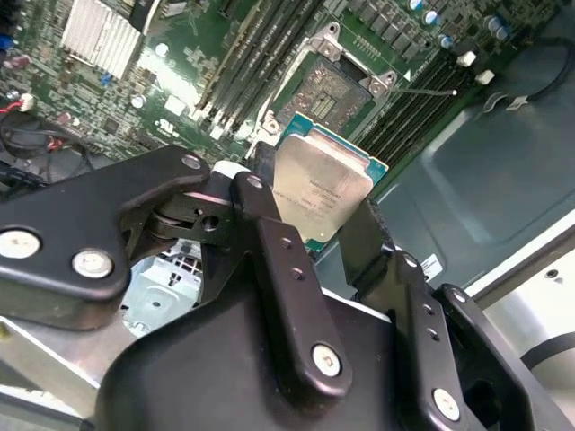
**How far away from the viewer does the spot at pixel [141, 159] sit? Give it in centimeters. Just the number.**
9.4

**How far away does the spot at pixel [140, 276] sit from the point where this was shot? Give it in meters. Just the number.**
0.270

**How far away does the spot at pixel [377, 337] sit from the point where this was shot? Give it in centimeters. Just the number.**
8.4

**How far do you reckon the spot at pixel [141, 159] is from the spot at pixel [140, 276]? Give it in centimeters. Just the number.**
20.1

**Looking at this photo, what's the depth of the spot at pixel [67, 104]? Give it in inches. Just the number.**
11.1

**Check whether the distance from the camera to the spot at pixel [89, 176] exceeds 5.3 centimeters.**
Yes.

